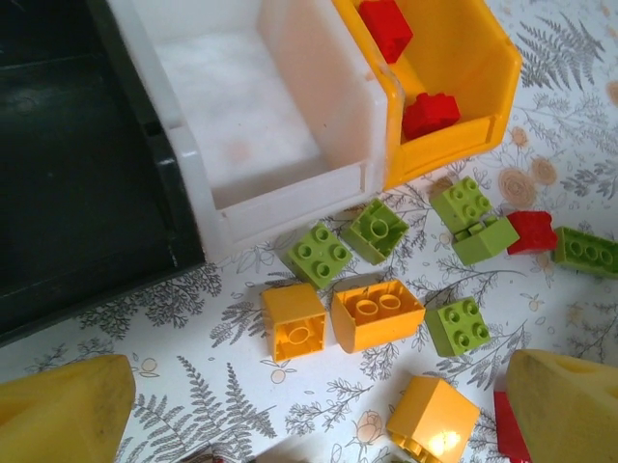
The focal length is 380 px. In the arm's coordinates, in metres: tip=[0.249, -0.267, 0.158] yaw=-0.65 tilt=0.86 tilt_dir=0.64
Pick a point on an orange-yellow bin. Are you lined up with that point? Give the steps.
Orange-yellow bin: pixel (460, 55)
Going straight down, the gripper lands at: (246, 372)
Offset right in the image ≈ 0.145 m
Offset up in the image ≈ 0.228 m
Image right, in the arm's axes = (cos(yaw), sin(yaw)) = (cos(-0.65), sin(-0.65)) = (0.796, -0.605)
Image up, in the arm's axes = (-sin(yaw), cos(yaw)) = (0.605, 0.796)
Move = offset right × image right + offset up × image up = 0.145 × (0.796, -0.605) + 0.228 × (0.605, 0.796) = (0.253, 0.094) m
Goal = tip + move = (0.249, -0.267) + (0.253, 0.094) = (0.502, -0.173) m
Distance to move = √(0.253² + 0.094²) = 0.270 m
Lined up (within 0.02 m)? 0.270 ≥ 0.02, so no
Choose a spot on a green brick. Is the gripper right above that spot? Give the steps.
Green brick: pixel (458, 328)
Going straight down, the gripper lands at: (246, 372)
Offset right in the image ≈ 0.136 m
Offset up in the image ≈ 0.026 m
Image right, in the arm's axes = (cos(yaw), sin(yaw)) = (cos(-0.65), sin(-0.65)) = (0.796, -0.605)
Image up, in the arm's axes = (-sin(yaw), cos(yaw)) = (0.605, 0.796)
Move = offset right × image right + offset up × image up = 0.136 × (0.796, -0.605) + 0.026 × (0.605, 0.796) = (0.124, -0.062) m
Goal = tip + move = (0.249, -0.267) + (0.124, -0.062) = (0.373, -0.329) m
Distance to move = √(0.124² + (-0.062)²) = 0.139 m
Lined up (within 0.02 m)? 0.139 ≥ 0.02, so no
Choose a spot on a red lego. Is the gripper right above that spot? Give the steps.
Red lego: pixel (531, 224)
Going straight down, the gripper lands at: (246, 372)
Offset right in the image ≈ 0.213 m
Offset up in the image ≈ 0.107 m
Image right, in the arm's axes = (cos(yaw), sin(yaw)) = (cos(-0.65), sin(-0.65)) = (0.796, -0.605)
Image up, in the arm's axes = (-sin(yaw), cos(yaw)) = (0.605, 0.796)
Move = offset right × image right + offset up × image up = 0.213 × (0.796, -0.605) + 0.107 × (0.605, 0.796) = (0.234, -0.044) m
Goal = tip + move = (0.249, -0.267) + (0.234, -0.044) = (0.483, -0.311) m
Distance to move = √(0.234² + (-0.044)²) = 0.238 m
Lined up (within 0.02 m)? 0.238 ≥ 0.02, so no
